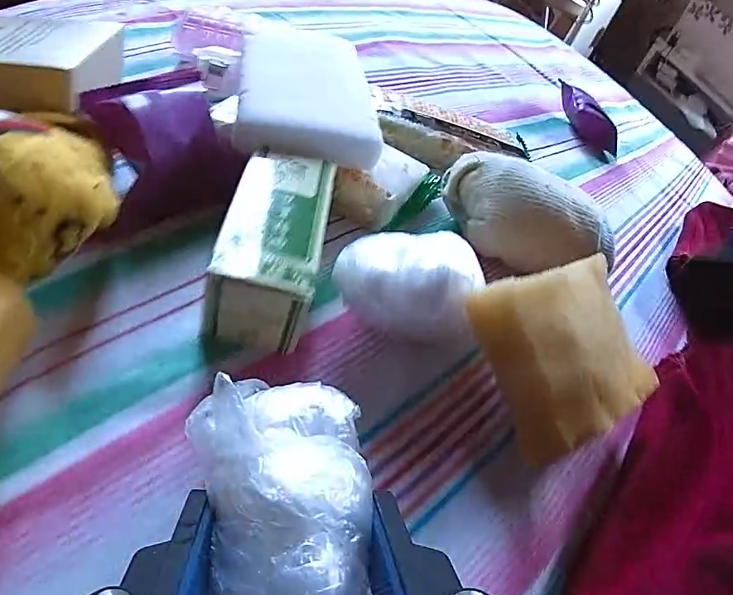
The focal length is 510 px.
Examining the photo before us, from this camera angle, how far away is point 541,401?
0.142m

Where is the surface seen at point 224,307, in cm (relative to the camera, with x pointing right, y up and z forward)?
(-4.1, -0.3, 14.5)

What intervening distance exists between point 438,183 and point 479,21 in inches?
15.68

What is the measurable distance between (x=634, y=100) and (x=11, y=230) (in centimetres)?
71.4

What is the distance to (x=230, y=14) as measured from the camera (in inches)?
9.92

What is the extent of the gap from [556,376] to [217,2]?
0.356 m

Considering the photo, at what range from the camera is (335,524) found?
0.095 metres

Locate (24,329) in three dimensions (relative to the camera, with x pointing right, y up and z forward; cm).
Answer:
(-9.6, -0.6, 12.1)

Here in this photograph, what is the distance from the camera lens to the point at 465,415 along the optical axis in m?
0.170

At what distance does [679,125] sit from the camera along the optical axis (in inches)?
79.29

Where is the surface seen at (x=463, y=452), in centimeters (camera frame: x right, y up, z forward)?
(3.3, -5.0, 16.0)

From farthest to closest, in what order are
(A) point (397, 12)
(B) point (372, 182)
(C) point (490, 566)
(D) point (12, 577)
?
1. (A) point (397, 12)
2. (B) point (372, 182)
3. (C) point (490, 566)
4. (D) point (12, 577)

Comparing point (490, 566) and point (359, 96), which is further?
point (359, 96)

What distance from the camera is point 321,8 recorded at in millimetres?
382

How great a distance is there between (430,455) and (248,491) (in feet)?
0.247

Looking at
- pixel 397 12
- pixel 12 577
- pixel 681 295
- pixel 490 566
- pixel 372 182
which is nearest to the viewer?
pixel 12 577

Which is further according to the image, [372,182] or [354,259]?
[372,182]

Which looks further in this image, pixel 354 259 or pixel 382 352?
pixel 382 352

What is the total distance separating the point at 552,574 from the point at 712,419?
13.2cm

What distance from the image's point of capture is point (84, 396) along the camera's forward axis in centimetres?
12.8

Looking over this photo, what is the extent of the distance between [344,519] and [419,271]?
78 millimetres

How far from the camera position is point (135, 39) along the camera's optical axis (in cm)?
26.7

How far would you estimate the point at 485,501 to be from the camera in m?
0.151
